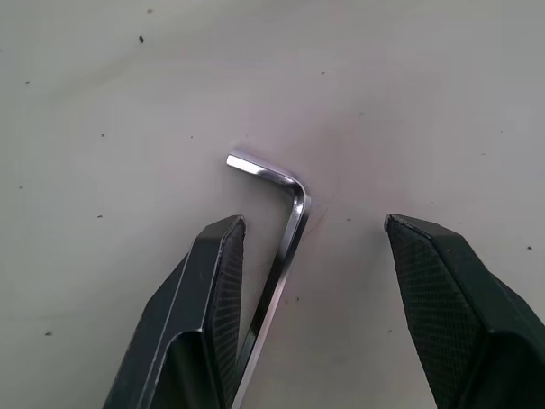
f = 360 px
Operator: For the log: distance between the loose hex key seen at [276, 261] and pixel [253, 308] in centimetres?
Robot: 1.5
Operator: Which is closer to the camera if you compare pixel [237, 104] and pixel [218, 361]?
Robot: pixel [218, 361]
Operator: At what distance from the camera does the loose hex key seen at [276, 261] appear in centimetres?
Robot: 10.5
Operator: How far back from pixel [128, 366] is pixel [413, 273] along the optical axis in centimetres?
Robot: 2.8
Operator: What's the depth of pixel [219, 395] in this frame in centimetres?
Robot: 6.8
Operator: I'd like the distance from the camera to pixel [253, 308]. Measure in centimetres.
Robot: 10.3
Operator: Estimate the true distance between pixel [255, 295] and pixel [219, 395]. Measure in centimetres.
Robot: 3.8
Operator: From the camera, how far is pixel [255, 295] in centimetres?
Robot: 10.4
